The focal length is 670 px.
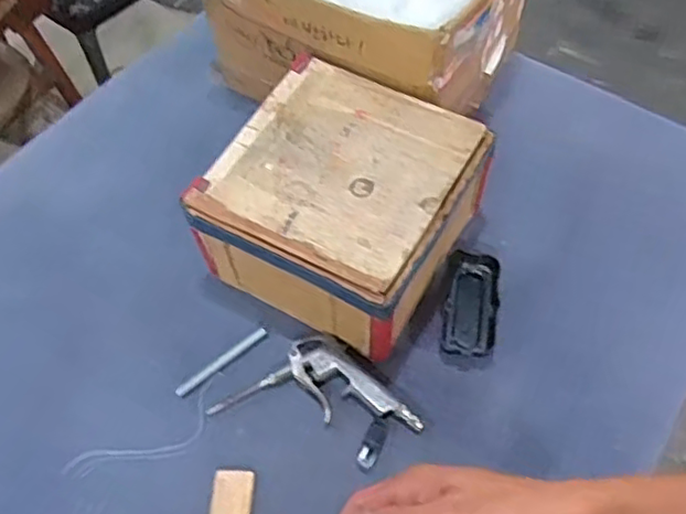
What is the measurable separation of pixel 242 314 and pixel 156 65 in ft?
1.160

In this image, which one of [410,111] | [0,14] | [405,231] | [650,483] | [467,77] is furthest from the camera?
[0,14]

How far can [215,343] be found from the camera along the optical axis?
2.183 feet

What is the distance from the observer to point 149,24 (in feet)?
6.061

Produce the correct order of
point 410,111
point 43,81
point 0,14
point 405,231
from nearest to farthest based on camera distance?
point 405,231 < point 410,111 < point 0,14 < point 43,81

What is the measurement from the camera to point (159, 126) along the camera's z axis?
814 millimetres

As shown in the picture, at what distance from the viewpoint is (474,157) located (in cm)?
61.8

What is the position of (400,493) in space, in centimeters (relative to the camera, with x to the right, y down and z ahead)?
(3.4, 13.8, 38.9)

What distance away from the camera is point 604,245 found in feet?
2.368

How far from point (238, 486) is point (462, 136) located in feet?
1.245

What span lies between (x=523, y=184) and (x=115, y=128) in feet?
1.591

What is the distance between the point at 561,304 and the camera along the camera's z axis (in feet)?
2.259

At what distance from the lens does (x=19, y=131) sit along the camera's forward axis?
180.8 cm

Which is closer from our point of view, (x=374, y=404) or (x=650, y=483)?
(x=650, y=483)

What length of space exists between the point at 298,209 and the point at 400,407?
0.676 ft

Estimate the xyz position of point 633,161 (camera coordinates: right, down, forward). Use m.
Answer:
(0.334, -0.110, 0.766)

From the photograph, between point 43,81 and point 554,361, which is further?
point 43,81

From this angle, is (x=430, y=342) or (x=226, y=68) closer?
(x=430, y=342)

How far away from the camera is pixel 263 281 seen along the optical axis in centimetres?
65.0

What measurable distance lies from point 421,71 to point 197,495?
0.441 m

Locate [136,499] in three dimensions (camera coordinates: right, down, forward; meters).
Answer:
(-0.183, 0.215, 0.591)

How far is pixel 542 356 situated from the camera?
2.144 feet

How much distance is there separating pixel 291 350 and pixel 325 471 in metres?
0.119
